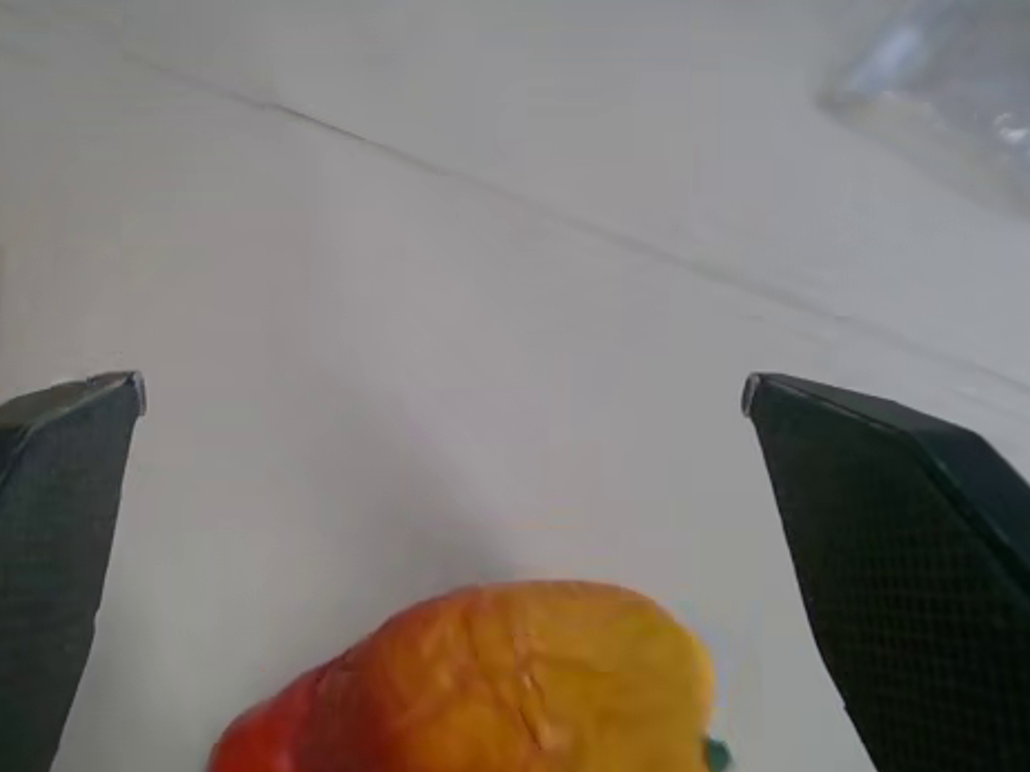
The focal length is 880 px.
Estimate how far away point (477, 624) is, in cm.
11.6
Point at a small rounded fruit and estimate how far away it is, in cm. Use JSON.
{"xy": [474, 739], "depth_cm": 10.6}
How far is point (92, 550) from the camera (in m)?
0.09
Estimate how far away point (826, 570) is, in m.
0.09
